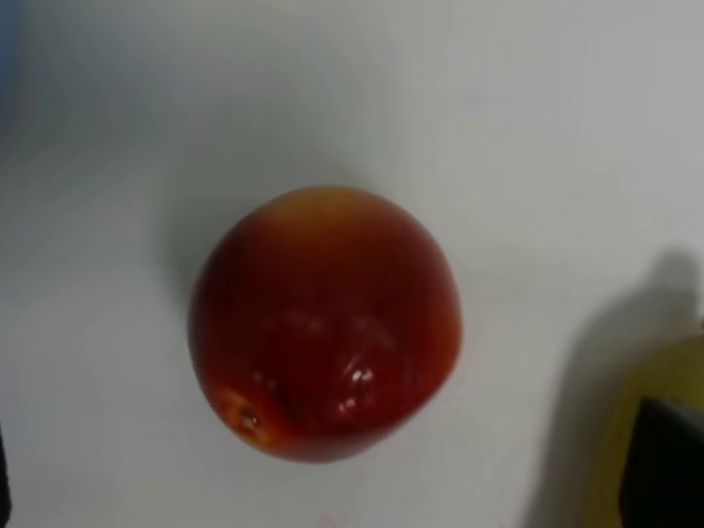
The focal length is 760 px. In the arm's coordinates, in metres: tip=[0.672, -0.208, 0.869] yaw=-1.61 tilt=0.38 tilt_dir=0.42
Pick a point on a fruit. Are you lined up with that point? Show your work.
Fruit: pixel (324, 324)
Going straight down, the gripper lands at: (360, 385)
Gap right in the picture ≈ -0.009 m
Gap up in the picture ≈ 0.015 m
Picture right, in the arm's axes = (cos(yaw), sin(yaw)) = (cos(-1.61), sin(-1.61)) = (-0.039, -0.999)
Picture up, in the arm's axes = (-sin(yaw), cos(yaw)) = (0.999, -0.039)
Move = gap right × picture right + gap up × picture up = -0.009 × (-0.039, -0.999) + 0.015 × (0.999, -0.039) = (0.015, 0.008) m
Target = tip + move = (0.672, -0.208) + (0.015, 0.008) = (0.687, -0.200) m
Distance to move = √(0.015² + 0.008²) = 0.017 m
Lined up (within 0.02 m)? 0.017 < 0.02, so yes
